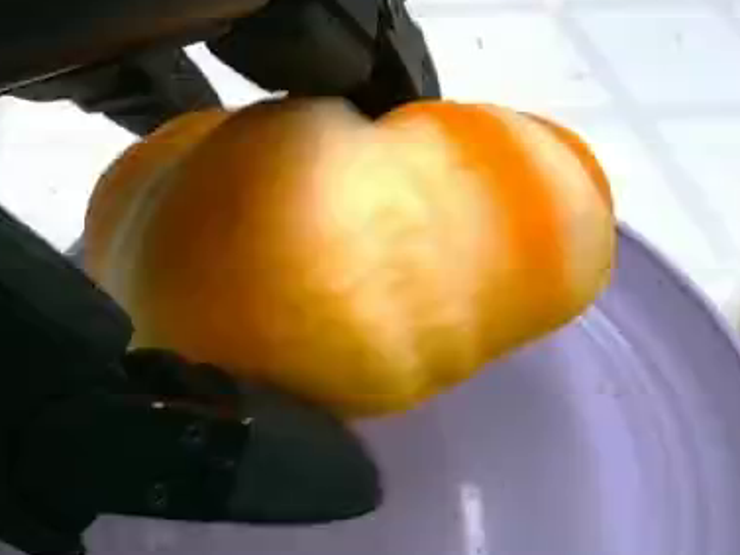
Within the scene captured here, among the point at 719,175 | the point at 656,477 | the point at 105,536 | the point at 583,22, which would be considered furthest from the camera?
the point at 583,22

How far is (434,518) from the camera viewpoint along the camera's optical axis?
20.5 cm

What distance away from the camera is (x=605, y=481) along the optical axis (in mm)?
218

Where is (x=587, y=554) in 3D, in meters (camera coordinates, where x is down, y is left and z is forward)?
(0.069, -0.054, 0.206)

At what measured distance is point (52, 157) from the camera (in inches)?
11.25

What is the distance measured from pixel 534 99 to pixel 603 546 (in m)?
0.20

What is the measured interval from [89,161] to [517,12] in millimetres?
231

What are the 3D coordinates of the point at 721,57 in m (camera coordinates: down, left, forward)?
(-0.108, -0.170, 0.384)

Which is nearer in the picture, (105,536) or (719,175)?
(105,536)

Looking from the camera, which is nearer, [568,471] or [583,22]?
[568,471]

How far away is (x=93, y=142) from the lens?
294 millimetres

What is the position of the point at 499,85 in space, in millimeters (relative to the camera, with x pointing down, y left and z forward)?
(-87, -58, 349)

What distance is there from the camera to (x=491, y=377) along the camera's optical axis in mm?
233

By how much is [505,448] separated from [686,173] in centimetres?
16.1

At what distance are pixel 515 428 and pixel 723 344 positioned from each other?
0.209 ft

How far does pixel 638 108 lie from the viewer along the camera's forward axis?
348 mm

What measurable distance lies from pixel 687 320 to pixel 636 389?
26 millimetres

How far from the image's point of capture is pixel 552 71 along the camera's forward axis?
362 millimetres

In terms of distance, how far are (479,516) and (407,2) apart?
0.893ft

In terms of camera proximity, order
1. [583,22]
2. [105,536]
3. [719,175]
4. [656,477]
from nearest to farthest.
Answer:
[105,536], [656,477], [719,175], [583,22]

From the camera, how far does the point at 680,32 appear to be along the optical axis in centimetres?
39.7

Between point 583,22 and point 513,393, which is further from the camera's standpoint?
point 583,22

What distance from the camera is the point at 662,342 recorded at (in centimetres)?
23.8
